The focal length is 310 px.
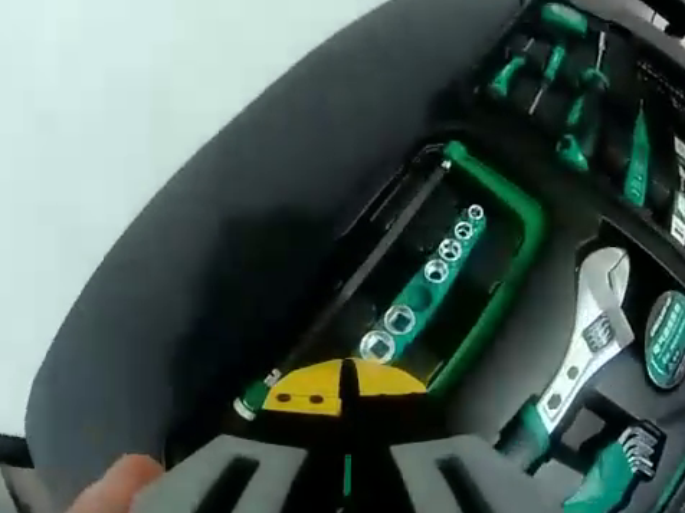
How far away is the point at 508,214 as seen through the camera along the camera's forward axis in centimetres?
13.7

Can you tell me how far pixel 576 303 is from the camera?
111 millimetres

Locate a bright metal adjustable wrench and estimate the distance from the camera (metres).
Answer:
[587, 344], 0.103 metres

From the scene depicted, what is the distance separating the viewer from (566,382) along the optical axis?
0.333 ft

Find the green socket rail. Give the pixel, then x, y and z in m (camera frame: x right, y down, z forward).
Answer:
(428, 288), at (0.039, 0.015, 0.136)

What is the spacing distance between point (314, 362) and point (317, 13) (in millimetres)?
333

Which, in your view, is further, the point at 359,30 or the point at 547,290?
the point at 359,30

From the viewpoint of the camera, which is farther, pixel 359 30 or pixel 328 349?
pixel 359 30

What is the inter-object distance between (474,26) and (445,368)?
0.974 ft

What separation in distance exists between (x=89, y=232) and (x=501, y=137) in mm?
354

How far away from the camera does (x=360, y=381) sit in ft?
0.31

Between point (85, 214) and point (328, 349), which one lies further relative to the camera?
point (85, 214)

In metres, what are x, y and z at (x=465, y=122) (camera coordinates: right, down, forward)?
(0.075, -0.079, 0.160)

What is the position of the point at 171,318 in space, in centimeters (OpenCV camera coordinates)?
(-11.7, 4.6, 18.5)

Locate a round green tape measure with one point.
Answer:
(667,338)

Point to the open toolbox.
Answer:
[678, 183]

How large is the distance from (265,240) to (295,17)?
0.794ft

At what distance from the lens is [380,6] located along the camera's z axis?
11.10 inches

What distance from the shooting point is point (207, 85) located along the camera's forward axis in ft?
0.76

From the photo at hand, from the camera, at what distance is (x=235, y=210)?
0.666 feet

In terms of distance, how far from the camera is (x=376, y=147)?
18.7 cm
